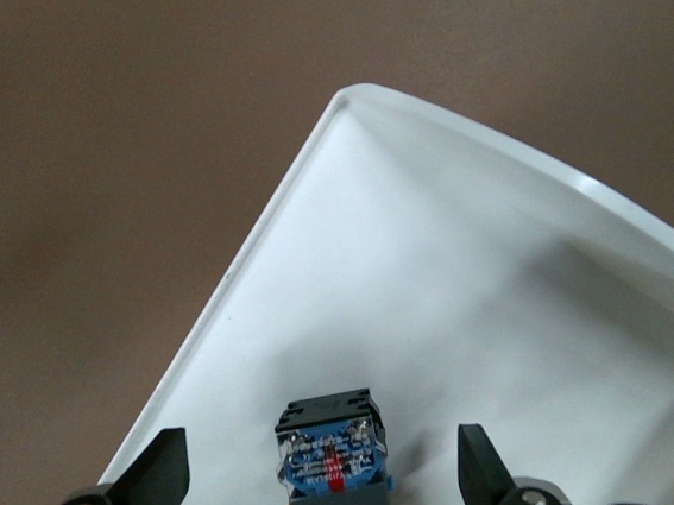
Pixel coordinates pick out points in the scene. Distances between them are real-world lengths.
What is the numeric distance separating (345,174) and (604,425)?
0.138 meters

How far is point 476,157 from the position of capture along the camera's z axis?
13.6 centimetres

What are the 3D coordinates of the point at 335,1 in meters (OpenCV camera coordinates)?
(-0.001, -0.201, 0.373)

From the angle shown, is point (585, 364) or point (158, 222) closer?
point (585, 364)

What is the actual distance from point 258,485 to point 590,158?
1.143 feet

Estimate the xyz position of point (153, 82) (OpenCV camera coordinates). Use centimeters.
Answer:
(-14.9, -13.8, 38.2)

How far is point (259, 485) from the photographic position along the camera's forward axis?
0.594 ft

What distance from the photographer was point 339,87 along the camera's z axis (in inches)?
14.80

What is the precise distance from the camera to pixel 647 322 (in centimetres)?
16.5

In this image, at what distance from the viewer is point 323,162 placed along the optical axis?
6.77 inches

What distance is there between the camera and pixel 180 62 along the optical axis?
1.246ft

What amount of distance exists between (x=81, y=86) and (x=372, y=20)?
0.797ft

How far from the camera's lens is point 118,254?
1.283ft

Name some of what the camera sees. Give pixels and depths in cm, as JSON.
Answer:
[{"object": "button", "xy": [331, 474], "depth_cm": 14.8}]

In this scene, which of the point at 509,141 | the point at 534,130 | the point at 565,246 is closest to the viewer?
the point at 509,141

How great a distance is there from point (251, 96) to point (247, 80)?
0.044 ft

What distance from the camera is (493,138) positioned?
0.120 m

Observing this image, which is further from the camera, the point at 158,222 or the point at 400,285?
the point at 158,222
